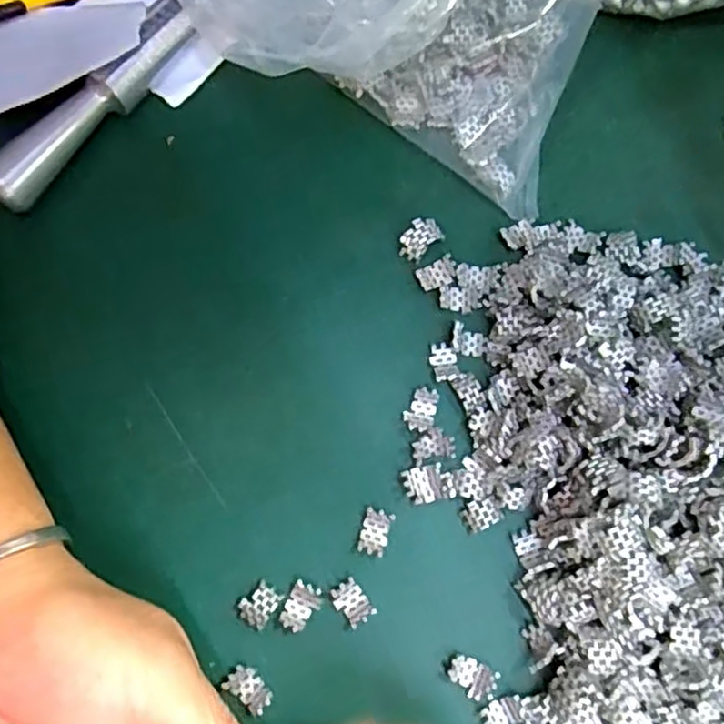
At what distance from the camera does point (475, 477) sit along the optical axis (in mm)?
263

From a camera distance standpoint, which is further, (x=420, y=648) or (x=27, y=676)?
(x=420, y=648)

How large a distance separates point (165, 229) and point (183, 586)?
143 millimetres

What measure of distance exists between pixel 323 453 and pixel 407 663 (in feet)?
0.275

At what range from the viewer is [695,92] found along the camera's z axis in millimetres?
312

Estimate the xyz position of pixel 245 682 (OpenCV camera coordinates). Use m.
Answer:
(-0.042, 0.116, 0.247)

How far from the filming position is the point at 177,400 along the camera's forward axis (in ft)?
0.886

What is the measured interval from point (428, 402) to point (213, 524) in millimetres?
96

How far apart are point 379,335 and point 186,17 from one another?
154 mm

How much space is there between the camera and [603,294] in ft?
0.865

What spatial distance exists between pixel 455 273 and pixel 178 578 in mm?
161

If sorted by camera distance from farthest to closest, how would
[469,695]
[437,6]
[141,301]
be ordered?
[141,301] → [469,695] → [437,6]

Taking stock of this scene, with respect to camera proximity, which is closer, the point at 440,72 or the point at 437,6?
the point at 437,6

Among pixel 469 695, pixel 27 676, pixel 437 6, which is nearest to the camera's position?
pixel 27 676

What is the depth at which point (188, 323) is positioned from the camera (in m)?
0.279

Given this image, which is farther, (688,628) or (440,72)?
(440,72)

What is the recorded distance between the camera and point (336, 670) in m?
0.252

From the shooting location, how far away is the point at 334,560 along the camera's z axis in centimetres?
25.8

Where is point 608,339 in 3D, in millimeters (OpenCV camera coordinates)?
(92, -8, 253)

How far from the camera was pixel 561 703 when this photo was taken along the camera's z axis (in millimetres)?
239

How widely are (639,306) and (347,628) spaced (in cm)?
16.5

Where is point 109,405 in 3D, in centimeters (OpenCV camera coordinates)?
(-10.0, 1.7, 26.9)

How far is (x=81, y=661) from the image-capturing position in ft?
0.631
